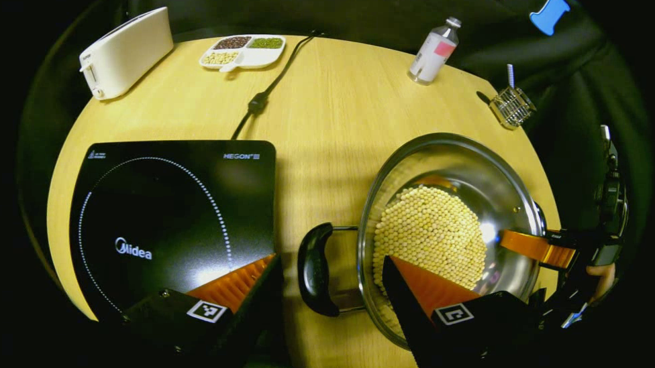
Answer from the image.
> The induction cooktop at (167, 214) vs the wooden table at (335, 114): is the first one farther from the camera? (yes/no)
No
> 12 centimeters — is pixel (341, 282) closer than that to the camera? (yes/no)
No
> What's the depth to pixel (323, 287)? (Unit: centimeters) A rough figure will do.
13 centimeters
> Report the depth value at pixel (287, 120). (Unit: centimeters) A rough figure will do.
28 centimeters
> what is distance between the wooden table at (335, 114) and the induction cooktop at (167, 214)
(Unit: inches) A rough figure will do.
10 inches
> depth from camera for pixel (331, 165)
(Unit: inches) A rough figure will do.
10 inches
